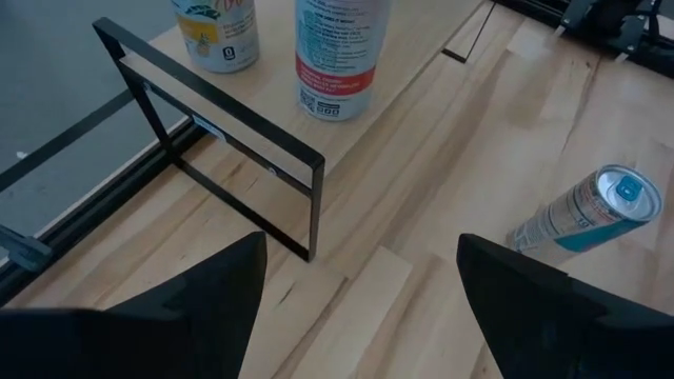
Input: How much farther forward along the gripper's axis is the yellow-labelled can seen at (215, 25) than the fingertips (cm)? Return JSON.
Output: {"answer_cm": 16.2}
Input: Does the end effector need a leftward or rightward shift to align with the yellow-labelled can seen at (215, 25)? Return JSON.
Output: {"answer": "left"}
